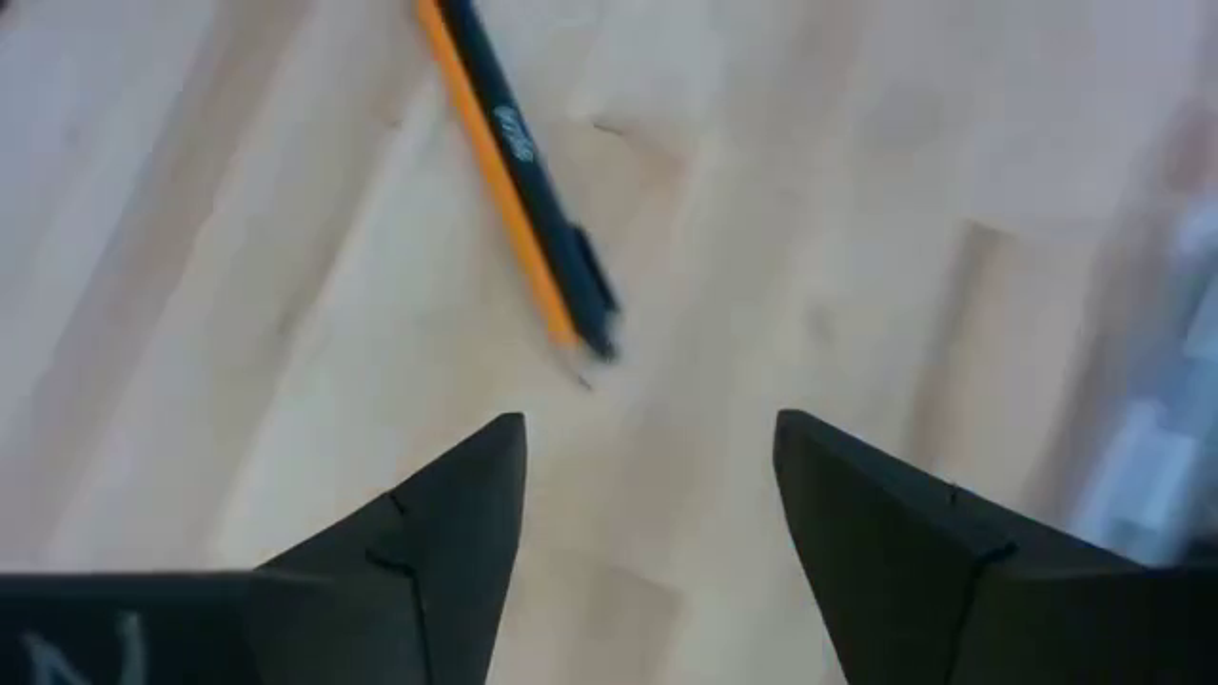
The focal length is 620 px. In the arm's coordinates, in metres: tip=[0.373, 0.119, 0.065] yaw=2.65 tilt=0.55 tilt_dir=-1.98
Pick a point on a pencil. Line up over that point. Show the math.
Pencil: at (526, 236)
Going straight down, the gripper lands at: (657, 454)
Error right in the picture: about -0.038 m
Error up in the picture: about 0.064 m
Picture right, in the arm's axes = (cos(yaw), sin(yaw)) = (cos(2.65), sin(2.65)) = (-0.882, 0.472)
Picture up, in the arm's axes = (-sin(yaw), cos(yaw)) = (-0.472, -0.882)
Move = error right * picture right + error up * picture up = -0.038 * (-0.882, 0.472) + 0.064 * (-0.472, -0.882) = (0.003, -0.074) m
Target = tip + move = (0.373, 0.119) + (0.003, -0.074) = (0.376, 0.045) m
Length of the move = sqrt(0.003^2 + (-0.074)^2) = 0.074 m
Lined up before the move (within 0.02 m)? 0.074 >= 0.02, so no
